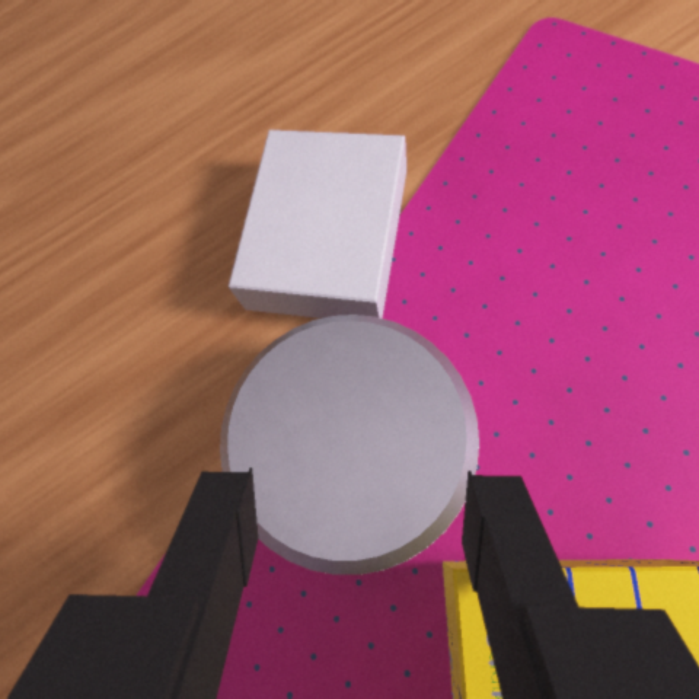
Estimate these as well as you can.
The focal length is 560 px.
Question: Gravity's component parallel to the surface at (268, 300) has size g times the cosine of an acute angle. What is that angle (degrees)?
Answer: 0

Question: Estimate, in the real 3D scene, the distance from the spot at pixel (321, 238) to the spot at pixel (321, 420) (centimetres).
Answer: 7.5

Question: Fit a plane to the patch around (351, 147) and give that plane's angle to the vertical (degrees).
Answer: 90

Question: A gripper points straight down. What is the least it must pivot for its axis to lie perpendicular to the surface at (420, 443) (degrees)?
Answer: 0

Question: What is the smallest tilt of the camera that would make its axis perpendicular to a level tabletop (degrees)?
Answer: 21

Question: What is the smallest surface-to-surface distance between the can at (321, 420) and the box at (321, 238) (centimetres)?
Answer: 0.9

